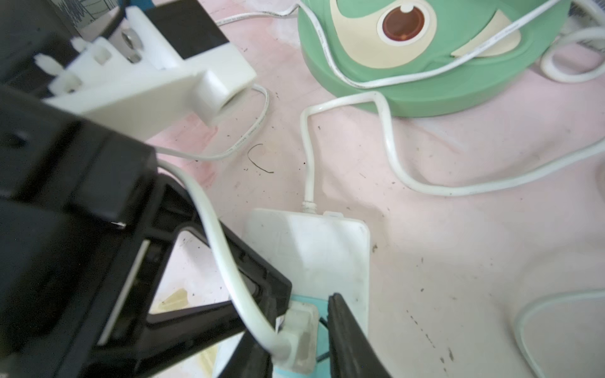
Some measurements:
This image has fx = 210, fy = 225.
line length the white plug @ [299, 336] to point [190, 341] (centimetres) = 4.4
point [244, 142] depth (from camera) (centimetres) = 19.2
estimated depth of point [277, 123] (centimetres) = 19.6
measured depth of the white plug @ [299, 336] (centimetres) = 9.4
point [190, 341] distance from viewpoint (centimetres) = 8.1
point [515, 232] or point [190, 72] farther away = point [515, 232]
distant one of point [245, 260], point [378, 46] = point [378, 46]
